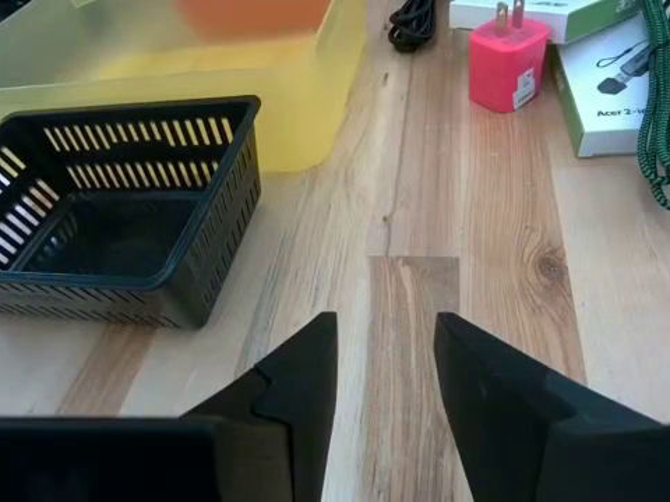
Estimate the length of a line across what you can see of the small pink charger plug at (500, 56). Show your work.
True span ~ 4.0 cm
Endpoints: (469, 56), (543, 56)
Span in the image = 543 - 469 = 74 px
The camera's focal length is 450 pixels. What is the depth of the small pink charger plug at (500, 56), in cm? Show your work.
Depth = focal length * true span / span in the image = 450 * 4.0 / 74 = 24.3 cm
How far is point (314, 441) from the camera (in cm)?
7.6
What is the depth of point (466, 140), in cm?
25.1
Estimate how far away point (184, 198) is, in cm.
25.2
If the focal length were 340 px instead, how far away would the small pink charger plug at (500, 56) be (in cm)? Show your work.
Depth = focal length * true span / span in the image = 340 * 4.0 / 74 = 18.4 cm
